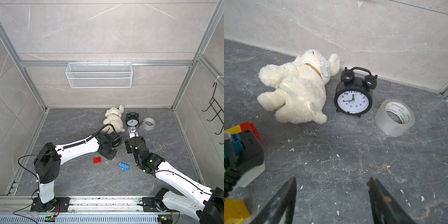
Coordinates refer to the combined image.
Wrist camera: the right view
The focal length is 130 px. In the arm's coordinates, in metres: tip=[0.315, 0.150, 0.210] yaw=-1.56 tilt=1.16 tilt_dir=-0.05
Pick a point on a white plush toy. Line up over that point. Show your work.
White plush toy: pixel (297, 91)
Where the gripper would land: (320, 208)
Gap right in the picture ~ -0.066 m
Gap up in the picture ~ 0.168 m
Picture right, in the arm's axes = (cos(yaw), sin(yaw)) = (cos(-1.56), sin(-1.56)) = (0.011, -1.000)
Picture up, in the arm's axes = (-sin(yaw), cos(yaw)) = (1.000, 0.011)
Move = gap right * picture right + gap up * picture up = -0.066 * (0.011, -1.000) + 0.168 * (1.000, 0.011) = (0.167, 0.068) m
Goal = tip + move = (0.315, 0.150) + (0.167, 0.068) = (0.482, 0.218) m
Length of the move = sqrt(0.167**2 + 0.068**2) = 0.180 m
Lined up to begin with (within 0.02 m)? 0.180 >= 0.02, so no
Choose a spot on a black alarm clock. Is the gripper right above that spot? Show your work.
Black alarm clock: pixel (353, 96)
Where the gripper would land: (320, 208)
Gap right in the picture ~ 0.060 m
Gap up in the picture ~ 0.207 m
Picture right, in the arm's axes = (cos(yaw), sin(yaw)) = (cos(-1.56), sin(-1.56)) = (0.011, -1.000)
Picture up, in the arm's axes = (-sin(yaw), cos(yaw)) = (1.000, 0.011)
Move = gap right * picture right + gap up * picture up = 0.060 * (0.011, -1.000) + 0.207 * (1.000, 0.011) = (0.208, -0.058) m
Goal = tip + move = (0.315, 0.150) + (0.208, -0.058) = (0.523, 0.092) m
Length of the move = sqrt(0.208**2 + (-0.058)**2) = 0.216 m
Lined up (within 0.02 m)? 0.216 >= 0.02, so no
